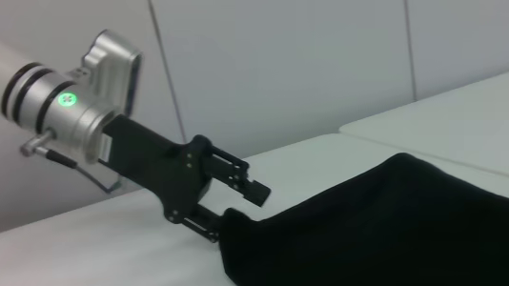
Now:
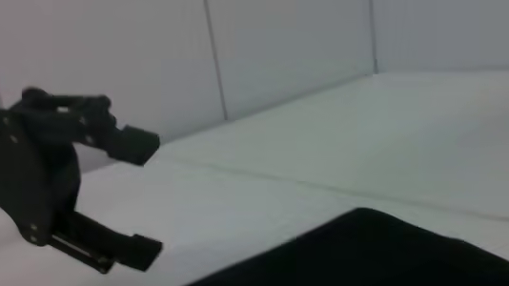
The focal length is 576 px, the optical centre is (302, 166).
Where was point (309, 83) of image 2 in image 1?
[507, 60]
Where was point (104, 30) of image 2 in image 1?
[308, 12]
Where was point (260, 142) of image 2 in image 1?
[453, 125]
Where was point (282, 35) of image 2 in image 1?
[481, 10]
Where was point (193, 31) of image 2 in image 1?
[391, 10]
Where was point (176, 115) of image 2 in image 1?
[368, 93]
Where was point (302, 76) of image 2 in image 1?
[500, 53]
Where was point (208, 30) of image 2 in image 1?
[405, 8]
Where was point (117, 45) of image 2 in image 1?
[319, 25]
